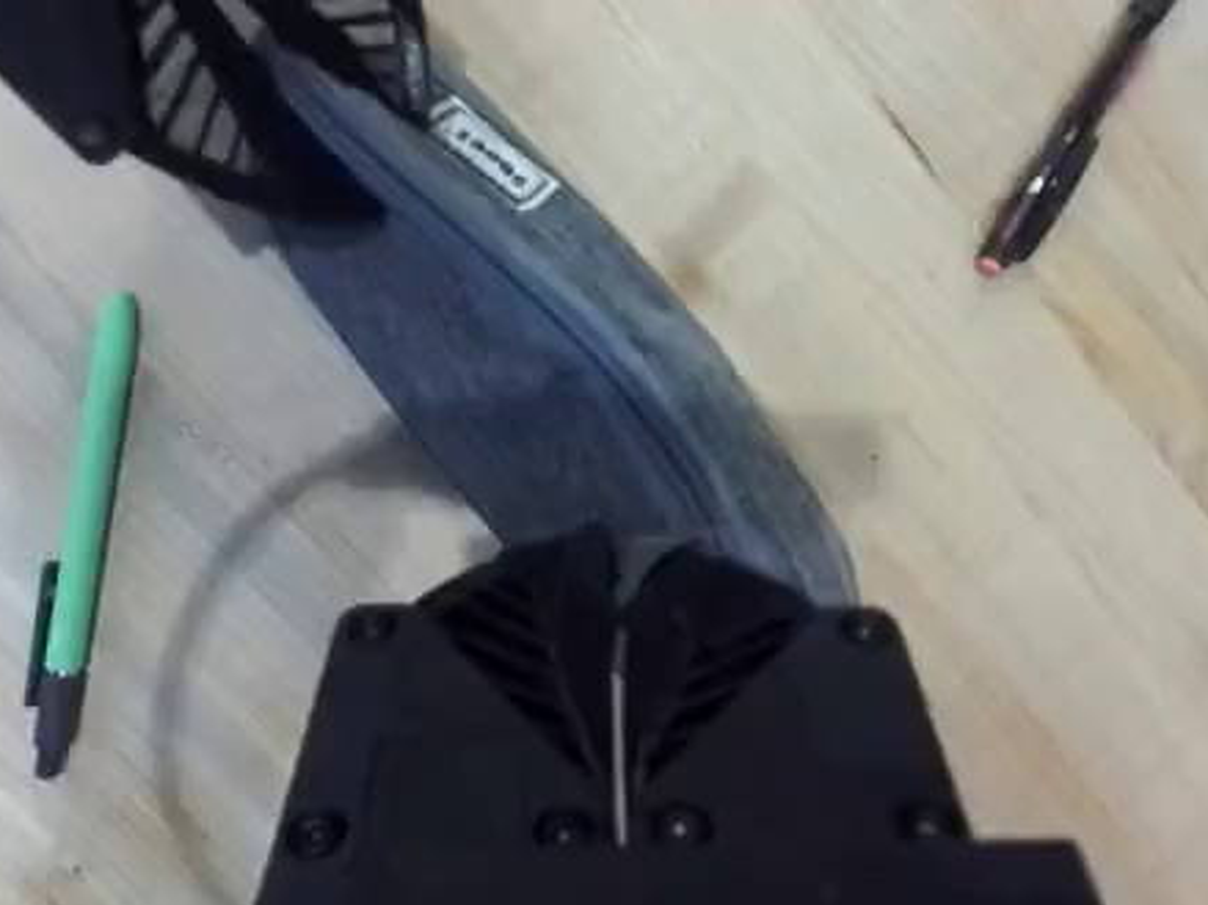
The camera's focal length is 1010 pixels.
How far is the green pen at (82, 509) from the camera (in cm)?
29.7
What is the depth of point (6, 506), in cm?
29.9
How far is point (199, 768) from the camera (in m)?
0.31
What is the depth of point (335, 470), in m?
0.31
